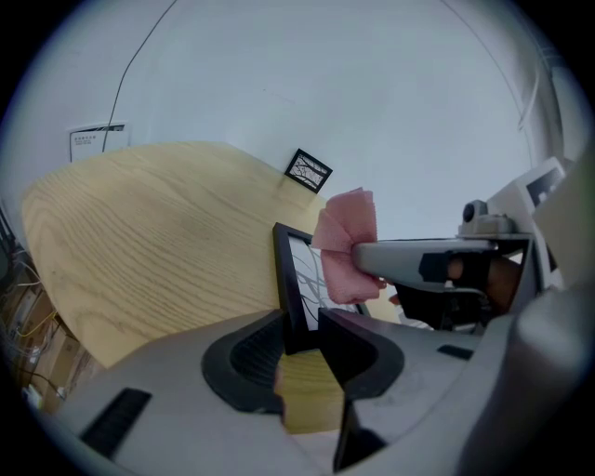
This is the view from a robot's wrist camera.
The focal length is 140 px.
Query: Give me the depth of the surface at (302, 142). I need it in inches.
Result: 17.5 inches
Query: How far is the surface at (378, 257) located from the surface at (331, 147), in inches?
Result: 19.2 inches
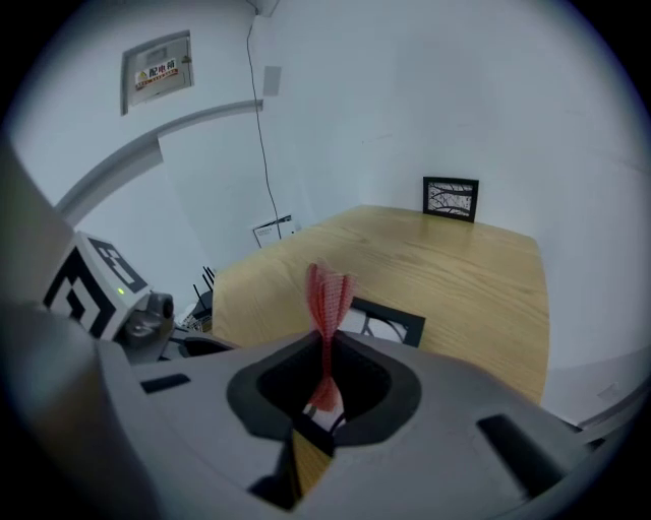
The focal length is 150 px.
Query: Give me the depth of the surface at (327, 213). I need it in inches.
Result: 33.3 inches
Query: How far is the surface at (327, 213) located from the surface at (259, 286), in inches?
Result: 25.9 inches
